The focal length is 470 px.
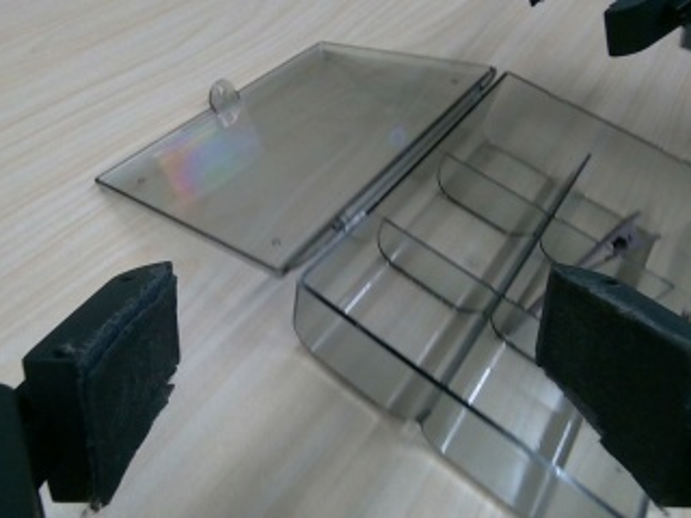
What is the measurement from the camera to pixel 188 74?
0.939 feet

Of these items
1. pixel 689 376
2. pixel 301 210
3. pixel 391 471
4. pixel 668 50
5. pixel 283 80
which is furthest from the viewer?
pixel 668 50

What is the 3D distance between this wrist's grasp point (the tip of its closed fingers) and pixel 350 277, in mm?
105

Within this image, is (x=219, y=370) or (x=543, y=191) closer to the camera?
(x=219, y=370)

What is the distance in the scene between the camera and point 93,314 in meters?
0.07

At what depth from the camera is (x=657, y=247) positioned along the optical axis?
0.26m

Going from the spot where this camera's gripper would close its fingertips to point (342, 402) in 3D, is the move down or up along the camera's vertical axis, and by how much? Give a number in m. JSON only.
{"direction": "down", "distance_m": 0.049}

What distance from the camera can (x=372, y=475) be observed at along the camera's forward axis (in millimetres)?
171

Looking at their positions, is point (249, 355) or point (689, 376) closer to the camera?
point (689, 376)

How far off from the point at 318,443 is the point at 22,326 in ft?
0.41

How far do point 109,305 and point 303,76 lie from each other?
0.851 ft

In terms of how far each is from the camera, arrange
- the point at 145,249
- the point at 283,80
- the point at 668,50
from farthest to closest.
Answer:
the point at 668,50 → the point at 283,80 → the point at 145,249

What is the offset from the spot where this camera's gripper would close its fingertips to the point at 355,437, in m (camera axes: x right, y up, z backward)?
(0.001, -0.060, -0.064)

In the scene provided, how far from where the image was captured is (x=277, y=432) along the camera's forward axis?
17.4 centimetres

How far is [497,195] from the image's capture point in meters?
0.27

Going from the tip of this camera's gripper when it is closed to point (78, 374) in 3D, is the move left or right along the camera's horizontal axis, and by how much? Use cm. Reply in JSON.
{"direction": "left", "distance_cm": 3.9}

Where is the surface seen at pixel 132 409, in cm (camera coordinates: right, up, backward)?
(-3.6, -2.5, -7.7)

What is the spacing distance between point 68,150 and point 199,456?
173 mm

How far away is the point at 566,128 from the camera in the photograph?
25.7 cm

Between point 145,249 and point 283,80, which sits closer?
point 145,249

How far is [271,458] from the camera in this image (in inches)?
6.63

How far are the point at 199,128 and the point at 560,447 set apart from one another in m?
0.23

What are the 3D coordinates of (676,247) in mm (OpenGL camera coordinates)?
(175, 6, -257)

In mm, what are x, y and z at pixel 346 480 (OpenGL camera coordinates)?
(0, -80, -169)

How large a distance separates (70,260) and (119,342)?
0.16 m

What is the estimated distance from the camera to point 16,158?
0.742 ft

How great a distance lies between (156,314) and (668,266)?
0.26m
